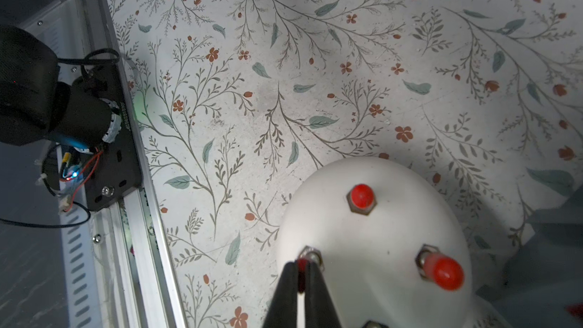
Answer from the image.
(1) What's the fingertip-to-target distance if the target is the white dome located at 378,237 (cm)? Digits only.
Solution: 3.9
